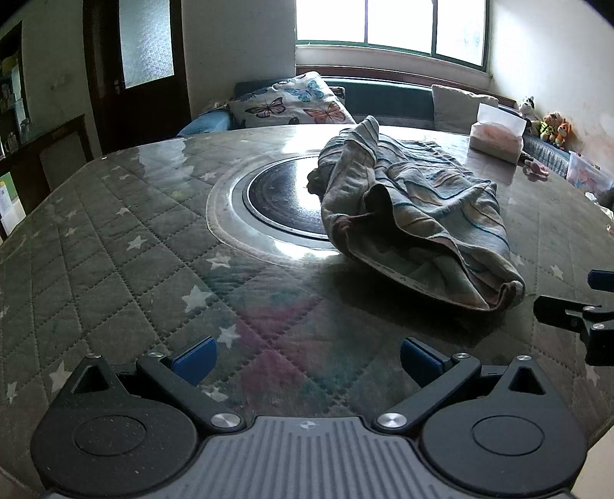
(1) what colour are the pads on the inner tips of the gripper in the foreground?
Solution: dark blue
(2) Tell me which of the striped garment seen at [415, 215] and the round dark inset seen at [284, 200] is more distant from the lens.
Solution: the round dark inset
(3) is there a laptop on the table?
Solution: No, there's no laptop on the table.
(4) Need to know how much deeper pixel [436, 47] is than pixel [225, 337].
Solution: roughly 182 centimetres
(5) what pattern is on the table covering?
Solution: It has a quilted diamond pattern with scattered pale stars.
